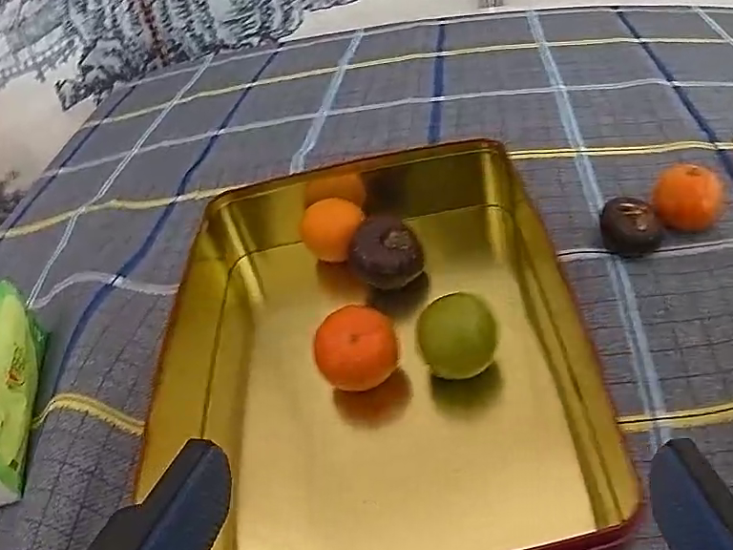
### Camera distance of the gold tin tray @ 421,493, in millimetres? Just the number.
231

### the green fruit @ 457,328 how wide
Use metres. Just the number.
0.035

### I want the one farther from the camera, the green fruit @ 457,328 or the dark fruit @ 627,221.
dark fruit

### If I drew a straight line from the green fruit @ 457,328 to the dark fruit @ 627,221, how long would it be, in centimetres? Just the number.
12.0

